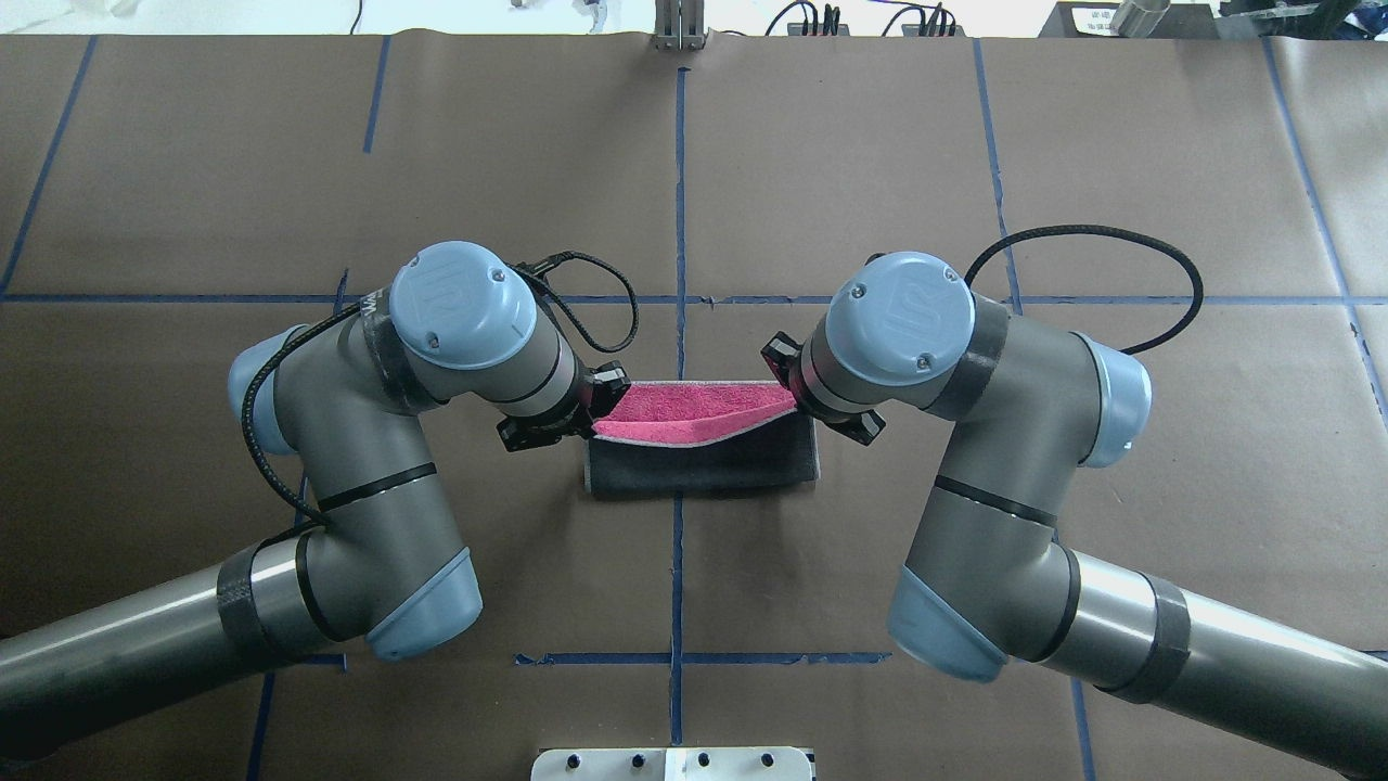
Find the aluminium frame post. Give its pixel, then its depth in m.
(679, 24), 0.992 m
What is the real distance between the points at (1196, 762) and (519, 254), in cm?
88.9
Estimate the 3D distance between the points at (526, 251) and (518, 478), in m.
0.283
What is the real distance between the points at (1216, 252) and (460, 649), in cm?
98.6
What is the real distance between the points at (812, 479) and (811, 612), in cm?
13.7
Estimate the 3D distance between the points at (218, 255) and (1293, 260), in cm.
130.4
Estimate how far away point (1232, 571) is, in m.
0.792
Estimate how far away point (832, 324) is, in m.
0.467
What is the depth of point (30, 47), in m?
1.025
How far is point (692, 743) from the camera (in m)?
0.724
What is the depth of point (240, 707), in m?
0.734
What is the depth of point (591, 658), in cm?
75.6
